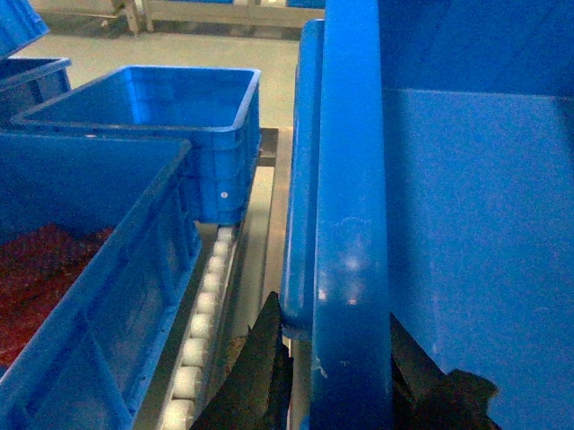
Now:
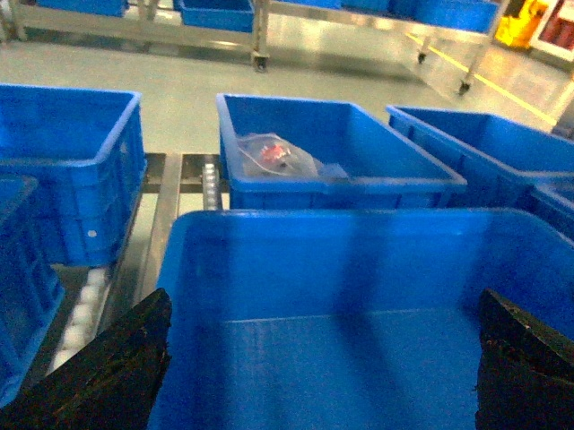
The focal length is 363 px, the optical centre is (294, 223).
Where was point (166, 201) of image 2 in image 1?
[281, 171]
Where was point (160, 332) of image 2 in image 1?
on the gripper
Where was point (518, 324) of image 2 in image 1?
on the gripper
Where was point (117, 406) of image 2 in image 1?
on the gripper
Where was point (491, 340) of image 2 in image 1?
on the gripper
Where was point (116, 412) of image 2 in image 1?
on the gripper
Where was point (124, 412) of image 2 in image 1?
on the gripper
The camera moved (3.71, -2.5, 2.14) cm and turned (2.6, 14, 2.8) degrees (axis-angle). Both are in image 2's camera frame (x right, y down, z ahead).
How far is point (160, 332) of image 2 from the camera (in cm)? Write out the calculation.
In image 1: it moves with the camera, so can't triangulate
Estimated depth ≈ 9.0 cm
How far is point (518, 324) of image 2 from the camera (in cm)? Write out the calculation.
In image 1: it moves with the camera, so can't triangulate
Estimated depth ≈ 8.3 cm
